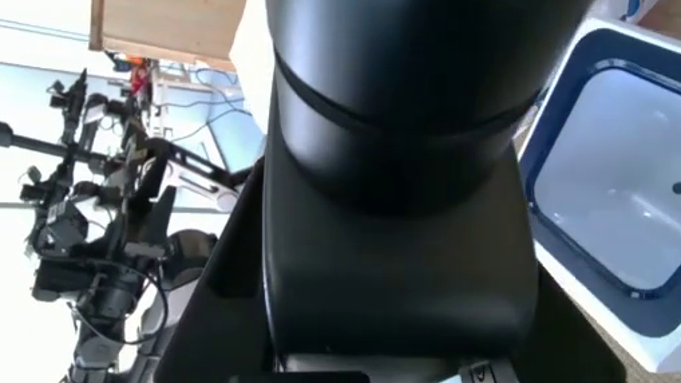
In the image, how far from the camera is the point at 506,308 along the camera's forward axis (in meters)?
0.067

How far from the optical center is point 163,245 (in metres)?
0.480

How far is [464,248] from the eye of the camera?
0.069 m

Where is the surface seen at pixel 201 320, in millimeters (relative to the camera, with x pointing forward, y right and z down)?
(76, -25, 23)

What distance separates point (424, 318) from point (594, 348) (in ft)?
0.110

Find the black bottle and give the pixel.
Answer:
(392, 146)

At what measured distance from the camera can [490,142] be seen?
0.060 m

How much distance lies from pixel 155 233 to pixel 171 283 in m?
0.067

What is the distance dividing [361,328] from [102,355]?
559mm

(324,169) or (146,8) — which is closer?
(324,169)

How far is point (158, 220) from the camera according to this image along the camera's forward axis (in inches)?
19.22

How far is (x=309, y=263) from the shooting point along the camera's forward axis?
0.211 feet

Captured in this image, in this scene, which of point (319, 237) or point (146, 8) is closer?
point (319, 237)

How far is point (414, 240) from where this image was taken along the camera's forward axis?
0.068 meters

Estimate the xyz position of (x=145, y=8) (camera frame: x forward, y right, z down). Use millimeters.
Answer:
(609, -283, -265)

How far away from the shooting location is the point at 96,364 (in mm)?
515

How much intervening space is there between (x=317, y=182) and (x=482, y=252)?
0.091 ft
